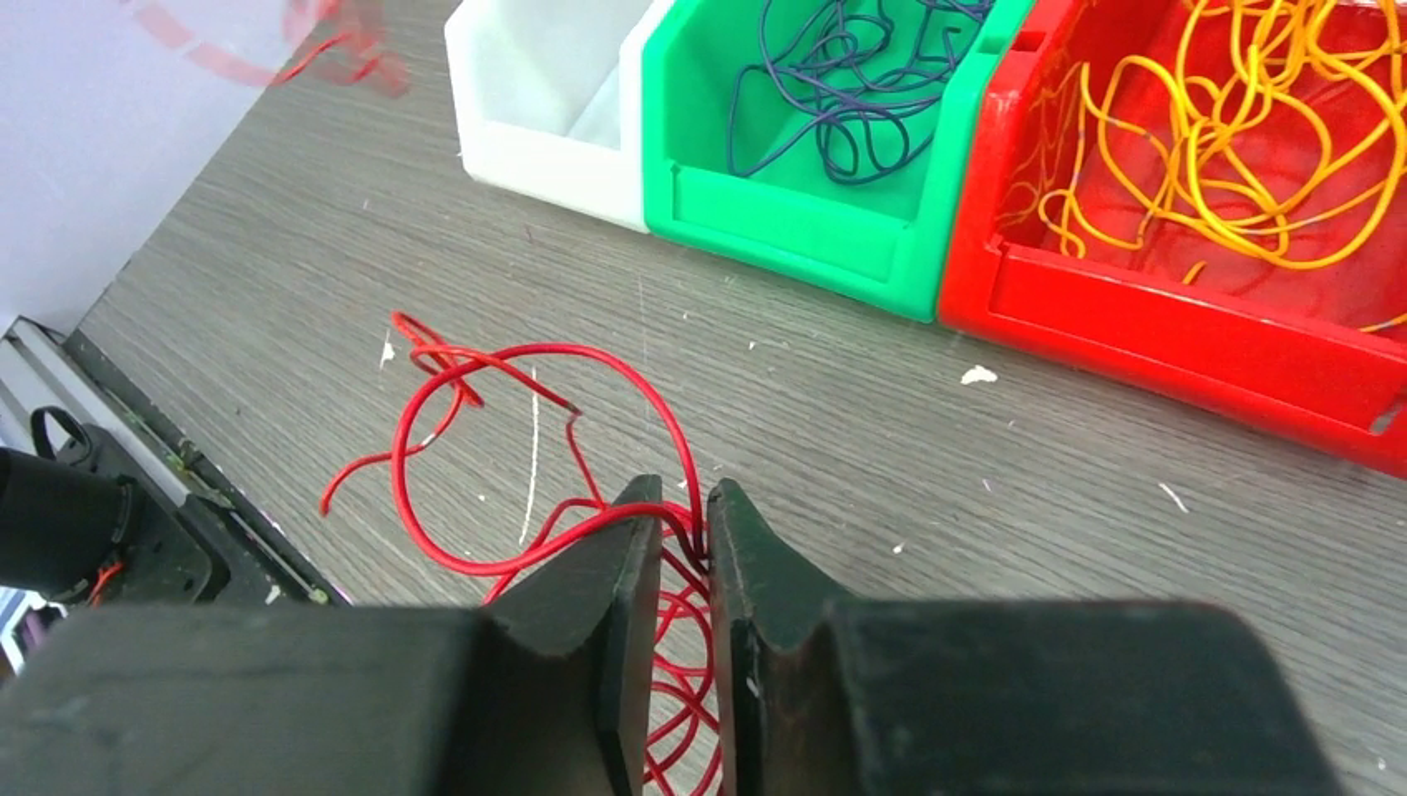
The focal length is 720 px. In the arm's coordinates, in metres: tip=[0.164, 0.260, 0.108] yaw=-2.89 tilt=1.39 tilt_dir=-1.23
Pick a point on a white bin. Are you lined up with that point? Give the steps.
White bin: at (545, 53)
Where the gripper would land if lowered straight down: (812, 597)
Error right in the image ≈ -0.097 m
Error up in the image ≈ 0.259 m
Image right, in the arm's axes = (cos(yaw), sin(yaw)) = (cos(-2.89), sin(-2.89)) = (-0.969, -0.249)
Image up, in the arm's axes = (-sin(yaw), cos(yaw)) = (0.249, -0.969)
Move = error right × image right + error up × image up = -0.097 × (-0.969, -0.249) + 0.259 × (0.249, -0.969) = (0.158, -0.227) m
New position = tip + move = (0.164, 0.260) + (0.158, -0.227) = (0.322, 0.033) m
Length of the move = √(0.158² + (-0.227)²) = 0.277 m
Lined up (within 0.02 m)? 0.277 ≥ 0.02, so no
